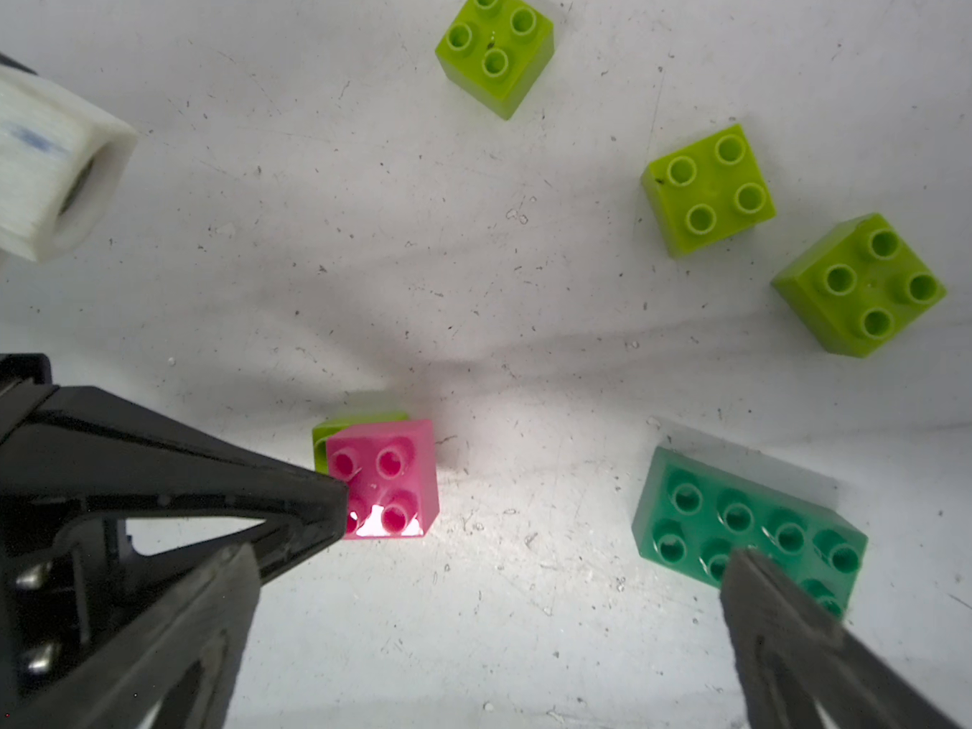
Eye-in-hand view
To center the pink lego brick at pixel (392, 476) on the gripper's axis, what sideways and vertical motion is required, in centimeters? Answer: 3.3 to the left; 2.6 down
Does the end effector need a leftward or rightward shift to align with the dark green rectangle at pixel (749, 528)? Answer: right
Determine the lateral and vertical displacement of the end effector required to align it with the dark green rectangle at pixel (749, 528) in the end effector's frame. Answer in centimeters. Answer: 7.9 to the right; 4.0 down
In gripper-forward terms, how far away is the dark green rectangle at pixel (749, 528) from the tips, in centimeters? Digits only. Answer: 4.3
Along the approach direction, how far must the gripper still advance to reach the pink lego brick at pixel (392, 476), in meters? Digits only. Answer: 0.049
